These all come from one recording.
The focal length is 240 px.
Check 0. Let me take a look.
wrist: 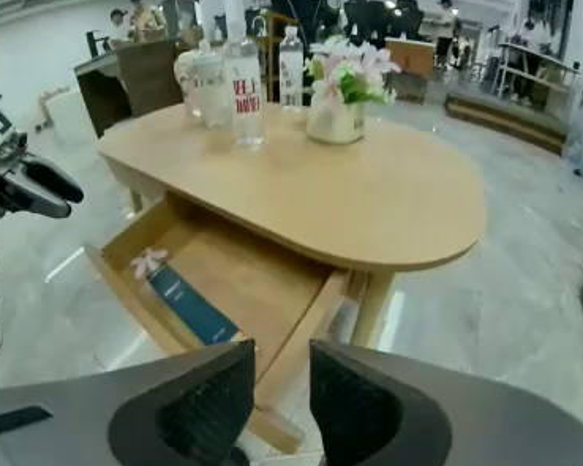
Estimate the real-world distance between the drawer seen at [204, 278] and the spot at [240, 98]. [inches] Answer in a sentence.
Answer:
Measured in 3D, the distance from the drawer seen at [204, 278] to the spot at [240, 98] is 12.1 in.
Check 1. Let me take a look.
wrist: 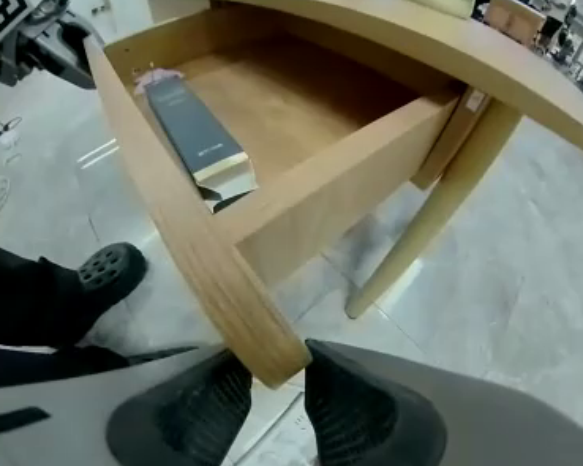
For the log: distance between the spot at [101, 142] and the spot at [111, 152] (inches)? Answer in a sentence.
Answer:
distance from the spot at [101, 142] to the spot at [111, 152] is roughly 3.7 in
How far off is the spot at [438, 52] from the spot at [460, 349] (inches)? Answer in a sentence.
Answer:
Measured point to point, the spot at [460, 349] and the spot at [438, 52] are 22.6 in apart.
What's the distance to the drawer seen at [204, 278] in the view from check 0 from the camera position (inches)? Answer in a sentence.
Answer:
The depth of the drawer seen at [204, 278] in the view from check 0 is 13.2 in.
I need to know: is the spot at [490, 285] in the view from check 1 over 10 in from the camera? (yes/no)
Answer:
Yes
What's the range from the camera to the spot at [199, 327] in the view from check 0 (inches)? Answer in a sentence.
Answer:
The spot at [199, 327] in the view from check 0 appears at a camera distance of 10.3 in.
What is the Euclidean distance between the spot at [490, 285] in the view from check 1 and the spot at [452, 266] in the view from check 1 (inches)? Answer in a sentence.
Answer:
The spot at [490, 285] in the view from check 1 and the spot at [452, 266] in the view from check 1 are 5.0 in apart.
